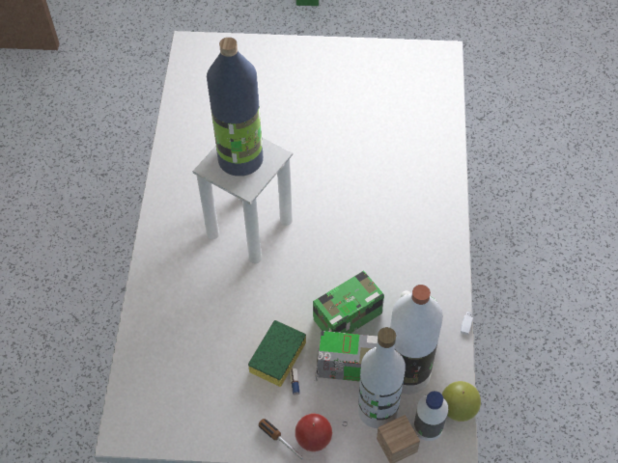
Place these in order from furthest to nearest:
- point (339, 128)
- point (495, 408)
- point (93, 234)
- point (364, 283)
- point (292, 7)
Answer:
point (292, 7) → point (93, 234) → point (495, 408) → point (339, 128) → point (364, 283)

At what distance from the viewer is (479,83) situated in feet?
10.852

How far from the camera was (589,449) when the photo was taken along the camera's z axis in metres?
2.591

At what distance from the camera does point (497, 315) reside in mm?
2816

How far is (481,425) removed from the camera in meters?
2.631

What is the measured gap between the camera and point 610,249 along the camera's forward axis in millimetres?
2937

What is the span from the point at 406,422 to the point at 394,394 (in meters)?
0.087

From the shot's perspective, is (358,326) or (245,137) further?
(358,326)

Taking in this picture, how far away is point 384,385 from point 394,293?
13.66 inches

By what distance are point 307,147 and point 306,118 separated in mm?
84

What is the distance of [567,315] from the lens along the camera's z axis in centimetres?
281.4

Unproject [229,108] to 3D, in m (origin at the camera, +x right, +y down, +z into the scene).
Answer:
(-0.139, -0.214, 1.712)

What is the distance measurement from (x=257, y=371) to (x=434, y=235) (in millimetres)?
485

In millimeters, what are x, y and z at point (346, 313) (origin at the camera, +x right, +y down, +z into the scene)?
(71, 156, 1879)

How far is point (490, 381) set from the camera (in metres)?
2.703

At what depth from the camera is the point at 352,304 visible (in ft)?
6.198

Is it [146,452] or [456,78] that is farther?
[456,78]
